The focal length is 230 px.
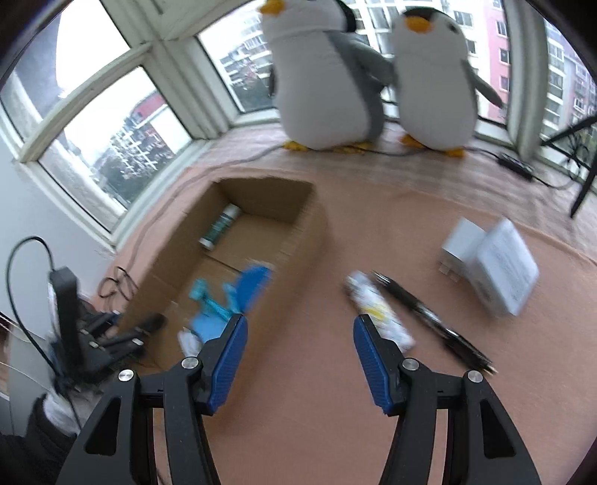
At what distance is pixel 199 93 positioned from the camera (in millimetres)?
442

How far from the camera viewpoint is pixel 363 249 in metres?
0.229

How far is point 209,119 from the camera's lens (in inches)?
20.43

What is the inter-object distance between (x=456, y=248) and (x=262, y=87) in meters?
0.543

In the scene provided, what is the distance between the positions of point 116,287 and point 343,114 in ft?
1.696

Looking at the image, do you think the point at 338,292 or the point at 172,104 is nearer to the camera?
the point at 338,292

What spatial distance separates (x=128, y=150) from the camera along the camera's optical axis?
42.6 cm

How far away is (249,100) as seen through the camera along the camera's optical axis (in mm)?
498

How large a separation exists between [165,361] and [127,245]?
35.0 centimetres

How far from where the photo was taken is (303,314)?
21.4cm

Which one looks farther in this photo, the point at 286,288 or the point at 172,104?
the point at 172,104

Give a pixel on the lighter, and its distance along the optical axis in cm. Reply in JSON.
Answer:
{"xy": [378, 311], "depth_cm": 18.2}

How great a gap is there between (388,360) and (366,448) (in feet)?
0.436

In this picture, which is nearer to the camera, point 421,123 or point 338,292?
point 338,292

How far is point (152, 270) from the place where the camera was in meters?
0.244

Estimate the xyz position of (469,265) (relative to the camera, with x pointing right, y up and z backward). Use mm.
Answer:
(138, -5, -151)

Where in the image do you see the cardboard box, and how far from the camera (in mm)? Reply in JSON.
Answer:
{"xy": [299, 238], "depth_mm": 183}

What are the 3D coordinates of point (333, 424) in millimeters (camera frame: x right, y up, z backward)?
(27, -135, -153)

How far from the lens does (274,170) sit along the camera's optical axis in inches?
14.22
